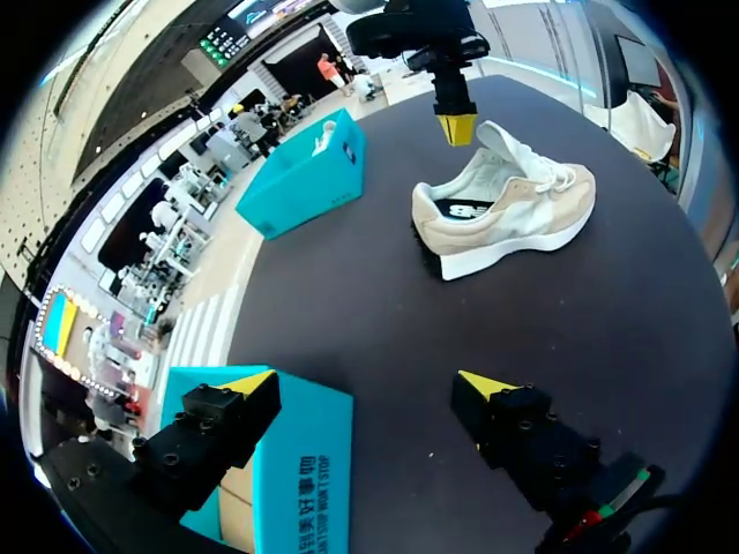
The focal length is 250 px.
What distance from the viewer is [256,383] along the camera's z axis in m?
0.080

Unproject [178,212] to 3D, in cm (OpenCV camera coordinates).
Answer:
(-437.2, -162.1, 424.6)

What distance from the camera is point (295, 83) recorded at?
5.599m

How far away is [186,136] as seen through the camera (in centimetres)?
467.4

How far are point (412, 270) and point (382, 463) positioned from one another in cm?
26.1

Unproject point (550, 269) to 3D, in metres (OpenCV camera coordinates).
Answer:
(0.229, -0.017, 0.243)

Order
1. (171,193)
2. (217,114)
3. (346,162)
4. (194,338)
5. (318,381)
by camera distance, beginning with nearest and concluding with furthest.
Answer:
(318,381)
(346,162)
(194,338)
(171,193)
(217,114)

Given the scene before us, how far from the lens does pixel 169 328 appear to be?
3149mm

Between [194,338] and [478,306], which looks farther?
[194,338]

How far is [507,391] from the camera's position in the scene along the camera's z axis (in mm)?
73

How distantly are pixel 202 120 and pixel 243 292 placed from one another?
274.88 inches

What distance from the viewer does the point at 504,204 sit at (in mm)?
217

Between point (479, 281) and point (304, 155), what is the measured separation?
2.505 feet

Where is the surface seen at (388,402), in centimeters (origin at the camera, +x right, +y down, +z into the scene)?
(2.5, 14.1, 26.4)

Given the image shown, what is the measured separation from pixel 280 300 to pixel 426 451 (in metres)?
0.379

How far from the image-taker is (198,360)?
2079mm

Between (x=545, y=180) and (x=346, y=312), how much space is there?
0.326m

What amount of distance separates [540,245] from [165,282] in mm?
5983

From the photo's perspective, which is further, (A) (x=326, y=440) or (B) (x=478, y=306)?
(B) (x=478, y=306)

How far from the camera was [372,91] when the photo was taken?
14.270ft

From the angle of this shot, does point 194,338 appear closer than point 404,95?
Yes

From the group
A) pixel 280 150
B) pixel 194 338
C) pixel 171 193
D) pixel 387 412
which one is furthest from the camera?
pixel 171 193

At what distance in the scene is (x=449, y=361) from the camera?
25.6 centimetres
